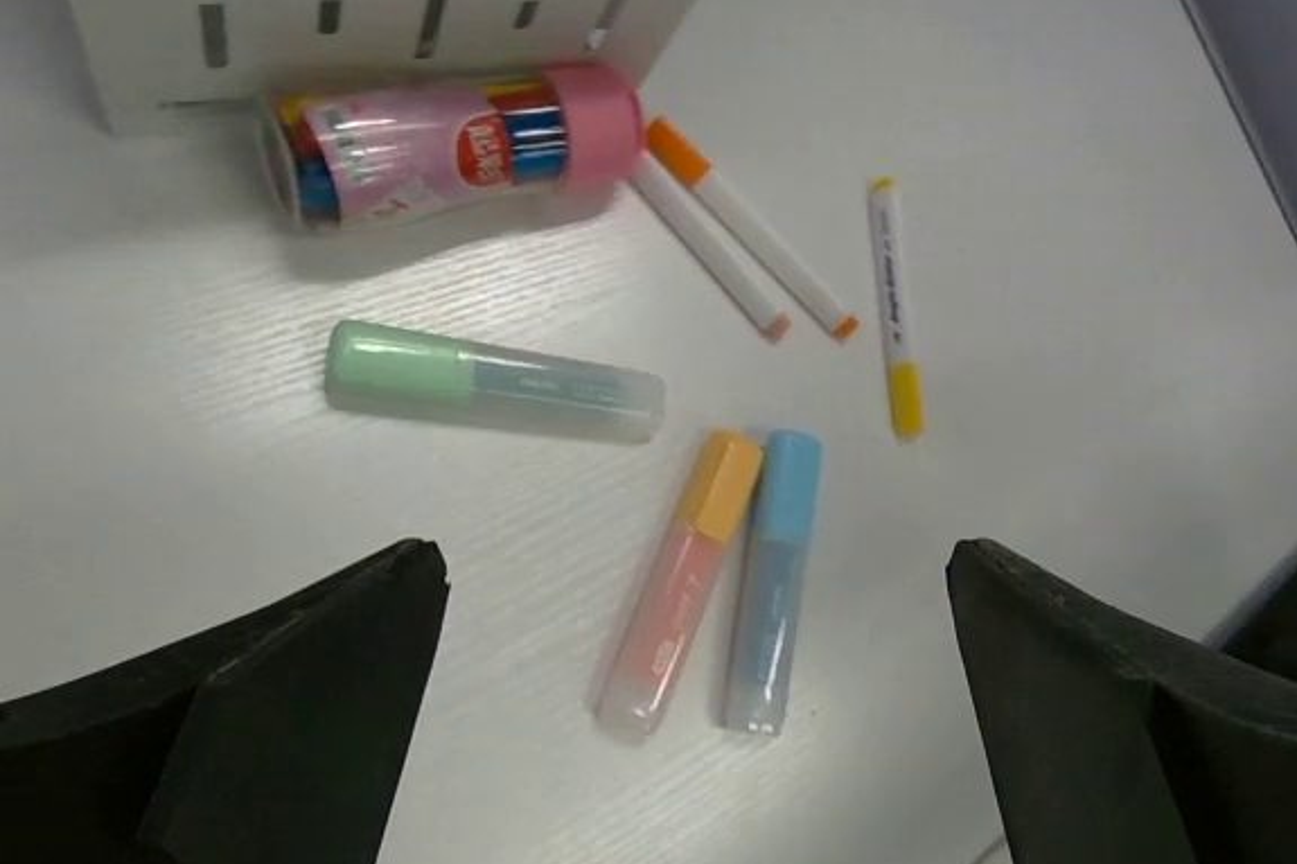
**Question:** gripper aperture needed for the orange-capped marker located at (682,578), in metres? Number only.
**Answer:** 0.023

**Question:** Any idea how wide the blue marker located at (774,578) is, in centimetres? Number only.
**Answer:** 2.4

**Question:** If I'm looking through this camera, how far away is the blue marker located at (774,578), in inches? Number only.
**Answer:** 13.4

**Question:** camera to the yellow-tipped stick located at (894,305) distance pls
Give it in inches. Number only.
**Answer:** 15.8

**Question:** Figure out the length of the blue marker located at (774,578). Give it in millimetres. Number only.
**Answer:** 116

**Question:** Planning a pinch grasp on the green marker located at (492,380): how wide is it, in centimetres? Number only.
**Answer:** 2.9

